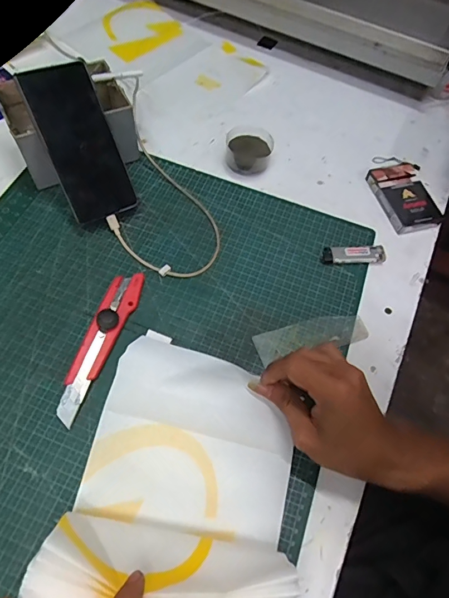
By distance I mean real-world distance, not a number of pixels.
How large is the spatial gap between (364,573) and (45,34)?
2.854 feet

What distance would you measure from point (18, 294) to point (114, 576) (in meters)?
0.298

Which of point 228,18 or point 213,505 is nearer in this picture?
point 213,505

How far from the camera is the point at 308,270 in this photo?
18.82 inches

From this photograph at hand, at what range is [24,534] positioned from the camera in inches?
13.21

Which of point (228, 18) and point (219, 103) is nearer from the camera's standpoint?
point (219, 103)

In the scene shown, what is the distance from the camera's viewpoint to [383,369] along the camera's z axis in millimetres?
431

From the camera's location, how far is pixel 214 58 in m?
0.677

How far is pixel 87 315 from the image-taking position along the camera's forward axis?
43.2 cm

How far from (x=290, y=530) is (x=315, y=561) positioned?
1.20 inches

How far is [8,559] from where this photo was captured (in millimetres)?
327

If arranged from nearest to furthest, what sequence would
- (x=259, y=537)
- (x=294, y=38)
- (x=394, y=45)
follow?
(x=259, y=537) < (x=394, y=45) < (x=294, y=38)

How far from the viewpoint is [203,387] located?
14.13 inches

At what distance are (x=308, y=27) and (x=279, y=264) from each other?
0.441m

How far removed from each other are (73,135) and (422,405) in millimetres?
1051

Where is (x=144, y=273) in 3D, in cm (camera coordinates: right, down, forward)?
(-9.1, -2.9, 45.7)

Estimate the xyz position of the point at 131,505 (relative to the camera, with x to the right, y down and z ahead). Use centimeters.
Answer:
(-7.8, 17.4, 33.9)

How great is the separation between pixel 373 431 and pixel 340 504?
0.093m

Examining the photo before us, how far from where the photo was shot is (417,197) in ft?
1.720

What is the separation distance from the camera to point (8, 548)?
1.085 feet

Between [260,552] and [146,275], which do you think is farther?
[146,275]

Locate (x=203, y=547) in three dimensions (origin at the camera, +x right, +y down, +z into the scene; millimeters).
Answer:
(-16, 185, 300)

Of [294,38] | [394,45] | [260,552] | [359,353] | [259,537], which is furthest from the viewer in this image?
[294,38]
